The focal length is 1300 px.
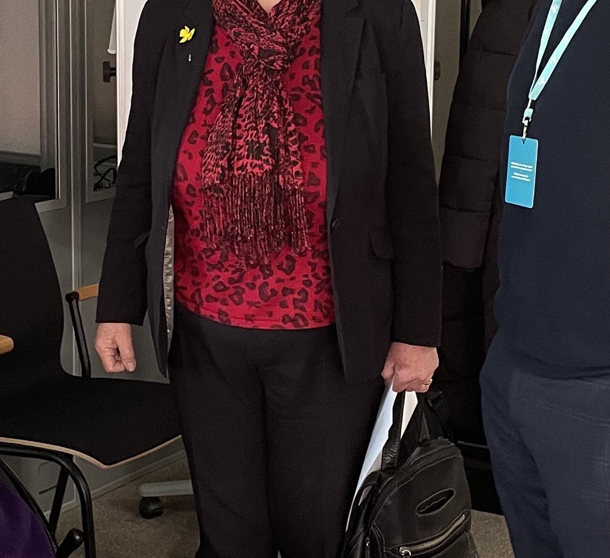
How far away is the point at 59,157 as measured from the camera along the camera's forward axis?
361 centimetres

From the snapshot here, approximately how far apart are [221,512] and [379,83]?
0.83m

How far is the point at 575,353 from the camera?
1.74 meters

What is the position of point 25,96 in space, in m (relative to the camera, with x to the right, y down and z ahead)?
(-0.77, -0.50, 3.53)

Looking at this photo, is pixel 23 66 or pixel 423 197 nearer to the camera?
pixel 423 197

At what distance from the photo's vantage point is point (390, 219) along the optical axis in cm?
237

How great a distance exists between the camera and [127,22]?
3.23 metres

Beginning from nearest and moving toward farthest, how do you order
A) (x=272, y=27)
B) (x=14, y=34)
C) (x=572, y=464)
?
(x=572, y=464) < (x=272, y=27) < (x=14, y=34)

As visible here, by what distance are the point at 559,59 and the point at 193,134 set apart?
0.76 meters

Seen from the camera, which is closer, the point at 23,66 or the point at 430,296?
the point at 430,296

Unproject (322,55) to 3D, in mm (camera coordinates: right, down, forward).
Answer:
(30, -387, 2244)

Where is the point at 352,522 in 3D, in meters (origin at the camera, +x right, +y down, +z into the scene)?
(0.08, 0.42, 2.31)

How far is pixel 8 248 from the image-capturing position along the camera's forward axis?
3227 mm

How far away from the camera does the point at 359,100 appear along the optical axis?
2.24 meters

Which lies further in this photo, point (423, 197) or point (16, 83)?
point (16, 83)

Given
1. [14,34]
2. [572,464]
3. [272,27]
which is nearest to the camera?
[572,464]

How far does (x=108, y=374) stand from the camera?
3.99m

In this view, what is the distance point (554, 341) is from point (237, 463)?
80 cm

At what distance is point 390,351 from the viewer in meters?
2.39

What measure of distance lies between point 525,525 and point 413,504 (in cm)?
36

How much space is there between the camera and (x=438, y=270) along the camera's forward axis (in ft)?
7.87

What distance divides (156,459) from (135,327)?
0.80 metres

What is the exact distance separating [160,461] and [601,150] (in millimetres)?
2722
